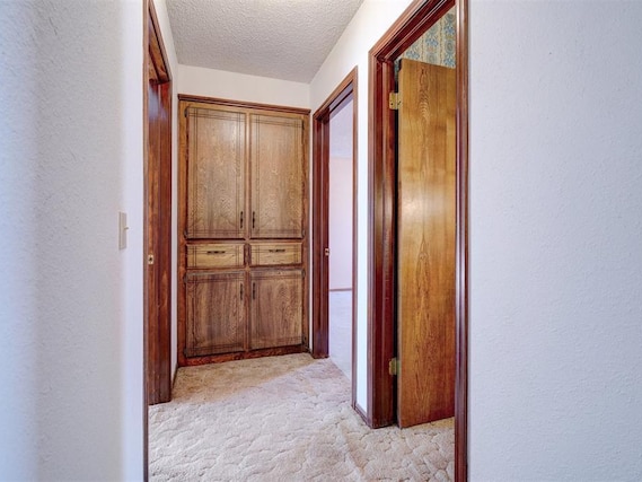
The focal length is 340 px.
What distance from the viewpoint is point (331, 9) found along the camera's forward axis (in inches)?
84.6

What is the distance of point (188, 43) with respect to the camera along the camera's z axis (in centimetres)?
255

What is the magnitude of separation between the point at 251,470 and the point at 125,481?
63cm

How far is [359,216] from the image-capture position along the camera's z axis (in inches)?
84.5

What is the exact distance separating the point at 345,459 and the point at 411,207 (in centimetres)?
136

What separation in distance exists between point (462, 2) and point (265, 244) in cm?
229

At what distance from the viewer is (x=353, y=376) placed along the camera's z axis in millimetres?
2196

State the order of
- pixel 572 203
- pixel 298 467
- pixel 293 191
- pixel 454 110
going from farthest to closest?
1. pixel 293 191
2. pixel 454 110
3. pixel 298 467
4. pixel 572 203

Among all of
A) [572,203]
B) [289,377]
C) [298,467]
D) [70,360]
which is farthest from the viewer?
[289,377]

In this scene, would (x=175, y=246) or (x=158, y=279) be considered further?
(x=175, y=246)

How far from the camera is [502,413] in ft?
3.62

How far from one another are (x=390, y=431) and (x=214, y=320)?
1.70 metres

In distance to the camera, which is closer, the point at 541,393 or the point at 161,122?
the point at 541,393

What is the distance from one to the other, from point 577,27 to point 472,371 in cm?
108

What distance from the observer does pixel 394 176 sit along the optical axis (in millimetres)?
1973

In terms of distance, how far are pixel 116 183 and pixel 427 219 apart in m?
1.56

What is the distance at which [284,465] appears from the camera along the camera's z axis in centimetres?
165

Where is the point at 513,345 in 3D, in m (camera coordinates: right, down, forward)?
(0.60, 0.33, 1.07)

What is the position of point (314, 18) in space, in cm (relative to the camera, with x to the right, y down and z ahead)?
(-4, -145, 224)

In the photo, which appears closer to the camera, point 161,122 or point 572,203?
point 572,203

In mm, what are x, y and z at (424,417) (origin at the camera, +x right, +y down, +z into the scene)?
(610, 1033, 2018)

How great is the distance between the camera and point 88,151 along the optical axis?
81 centimetres

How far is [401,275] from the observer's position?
1.95 metres
